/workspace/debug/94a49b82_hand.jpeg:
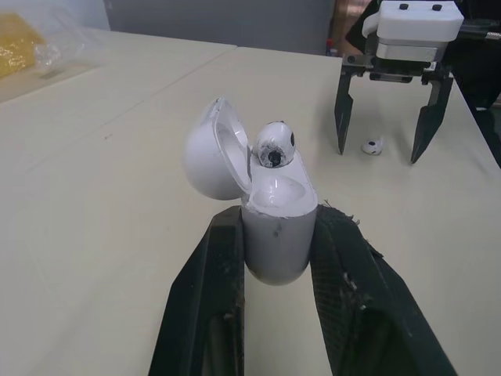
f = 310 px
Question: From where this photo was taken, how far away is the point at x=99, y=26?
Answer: 70.6 cm

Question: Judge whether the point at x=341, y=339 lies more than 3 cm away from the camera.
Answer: Yep

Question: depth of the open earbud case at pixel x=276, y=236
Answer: 7.7 cm

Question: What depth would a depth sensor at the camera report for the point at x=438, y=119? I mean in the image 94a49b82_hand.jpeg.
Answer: 26.4 cm

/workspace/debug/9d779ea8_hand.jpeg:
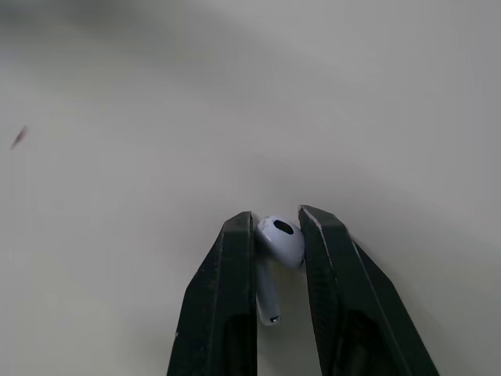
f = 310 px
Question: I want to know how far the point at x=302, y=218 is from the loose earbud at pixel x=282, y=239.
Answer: 1.0 cm

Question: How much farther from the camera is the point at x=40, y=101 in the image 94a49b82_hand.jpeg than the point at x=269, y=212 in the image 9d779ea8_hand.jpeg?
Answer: 28.1 cm

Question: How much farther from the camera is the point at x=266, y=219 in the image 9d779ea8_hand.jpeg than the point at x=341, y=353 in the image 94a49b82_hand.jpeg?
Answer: 2.4 cm

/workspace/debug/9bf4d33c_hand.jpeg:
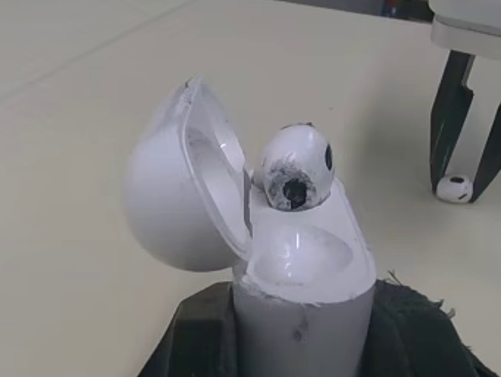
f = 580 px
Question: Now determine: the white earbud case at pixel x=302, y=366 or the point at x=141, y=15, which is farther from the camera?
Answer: The point at x=141, y=15

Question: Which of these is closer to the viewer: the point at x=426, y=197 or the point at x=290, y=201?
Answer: The point at x=290, y=201

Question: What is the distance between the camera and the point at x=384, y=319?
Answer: 7.5 cm

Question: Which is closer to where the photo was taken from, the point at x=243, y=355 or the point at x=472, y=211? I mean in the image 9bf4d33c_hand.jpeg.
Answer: The point at x=243, y=355

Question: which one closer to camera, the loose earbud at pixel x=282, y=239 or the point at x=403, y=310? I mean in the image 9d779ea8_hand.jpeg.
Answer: The point at x=403, y=310

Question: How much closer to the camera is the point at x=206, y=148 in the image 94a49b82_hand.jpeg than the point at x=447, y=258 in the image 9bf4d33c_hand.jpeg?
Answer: 17.6 cm

